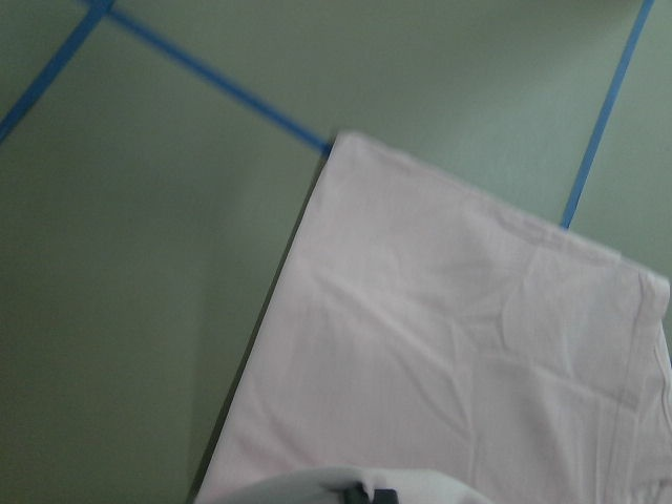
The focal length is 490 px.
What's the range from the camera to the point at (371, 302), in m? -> 0.364
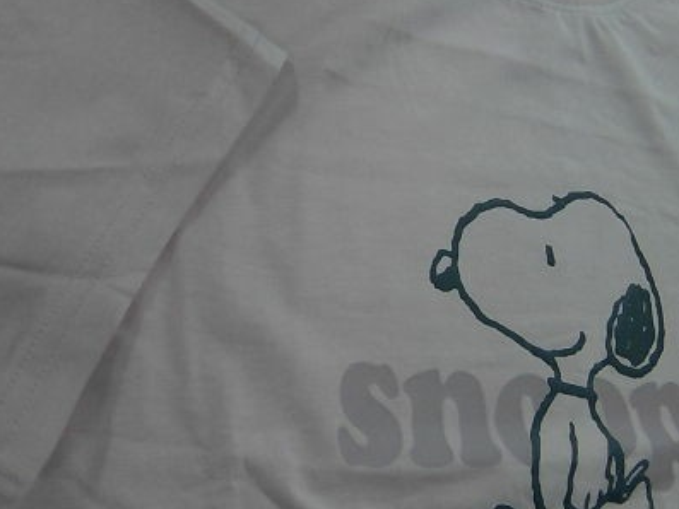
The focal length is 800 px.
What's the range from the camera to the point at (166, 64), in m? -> 0.269
